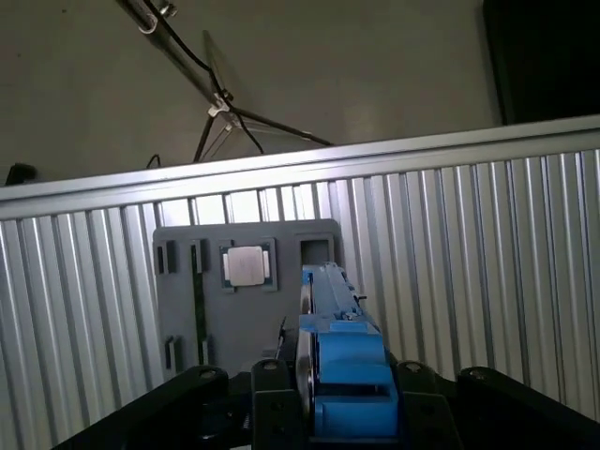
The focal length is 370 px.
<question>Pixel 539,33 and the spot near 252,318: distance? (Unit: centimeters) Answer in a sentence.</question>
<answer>The spot near 252,318 lies at a distance from pixel 539,33 of about 116.2 cm.</answer>
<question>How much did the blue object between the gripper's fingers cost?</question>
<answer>Can't tell from the photo</answer>
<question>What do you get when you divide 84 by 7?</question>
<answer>Dividing 84 by 7 gives 12.</answer>
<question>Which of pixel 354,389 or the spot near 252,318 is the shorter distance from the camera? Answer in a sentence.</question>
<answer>When pixel 354,389 and the spot near 252,318 are compared by distance to the camera, the closer is pixel 354,389.</answer>
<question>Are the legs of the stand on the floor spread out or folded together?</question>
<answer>Spread out</answer>
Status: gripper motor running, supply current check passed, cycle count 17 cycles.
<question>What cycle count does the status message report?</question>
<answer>The status message reports a count of 17 cycles.</answer>
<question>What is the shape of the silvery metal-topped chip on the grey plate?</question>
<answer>Roughly square</answer>
